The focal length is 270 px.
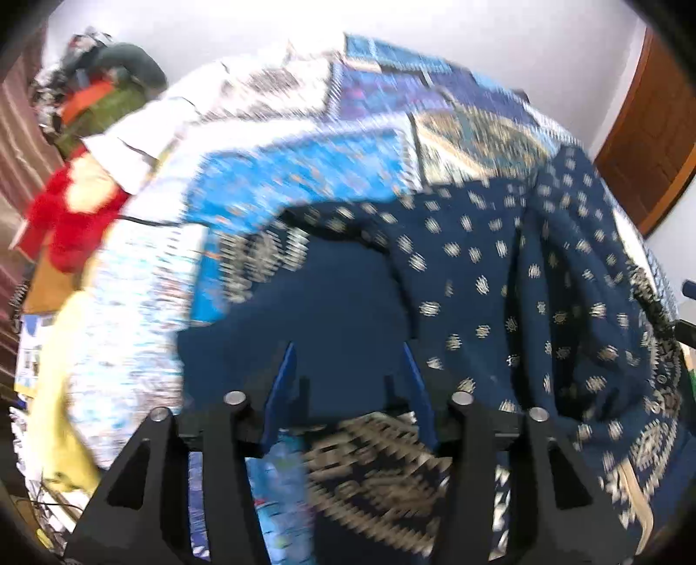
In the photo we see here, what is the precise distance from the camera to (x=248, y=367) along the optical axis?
0.170 m

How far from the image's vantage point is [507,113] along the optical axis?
14.07 inches

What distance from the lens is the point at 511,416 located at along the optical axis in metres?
0.066

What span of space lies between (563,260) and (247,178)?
0.312m

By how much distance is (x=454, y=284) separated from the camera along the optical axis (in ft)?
0.590

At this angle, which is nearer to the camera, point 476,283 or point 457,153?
point 476,283

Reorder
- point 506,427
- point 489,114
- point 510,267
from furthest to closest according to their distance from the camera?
point 489,114, point 510,267, point 506,427

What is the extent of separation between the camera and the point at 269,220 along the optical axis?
0.268 m

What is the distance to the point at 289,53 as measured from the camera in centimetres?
43.7

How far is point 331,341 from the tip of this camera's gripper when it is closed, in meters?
0.055

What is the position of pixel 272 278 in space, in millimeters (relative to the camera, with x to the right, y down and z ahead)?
(-66, -1, 223)

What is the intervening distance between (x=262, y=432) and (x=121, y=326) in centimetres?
19.6

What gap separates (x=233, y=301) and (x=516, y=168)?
34.1 cm

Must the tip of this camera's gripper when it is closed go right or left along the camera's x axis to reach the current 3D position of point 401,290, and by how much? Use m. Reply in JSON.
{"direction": "right", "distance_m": 0.039}

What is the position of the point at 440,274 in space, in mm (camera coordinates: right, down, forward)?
(66, -4, 186)

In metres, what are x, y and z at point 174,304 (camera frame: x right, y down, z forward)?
(-0.154, 0.022, 0.199)

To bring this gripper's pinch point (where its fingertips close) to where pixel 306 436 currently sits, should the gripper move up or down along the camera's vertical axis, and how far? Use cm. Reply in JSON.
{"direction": "down", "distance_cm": 7.7}

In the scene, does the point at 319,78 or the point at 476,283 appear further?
the point at 319,78

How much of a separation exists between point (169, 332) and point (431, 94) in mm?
488

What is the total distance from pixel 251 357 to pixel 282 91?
1.482ft

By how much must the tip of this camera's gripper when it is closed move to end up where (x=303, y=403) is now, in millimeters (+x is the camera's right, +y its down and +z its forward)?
(-29, 46, 30)

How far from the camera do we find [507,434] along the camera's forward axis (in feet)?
0.195

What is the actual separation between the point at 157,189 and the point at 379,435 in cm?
34.8

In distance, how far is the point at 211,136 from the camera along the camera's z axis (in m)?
0.326

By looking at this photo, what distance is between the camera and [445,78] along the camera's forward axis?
1.429 ft

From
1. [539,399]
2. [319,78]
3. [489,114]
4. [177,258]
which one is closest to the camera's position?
[539,399]

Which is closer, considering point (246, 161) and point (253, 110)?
point (246, 161)
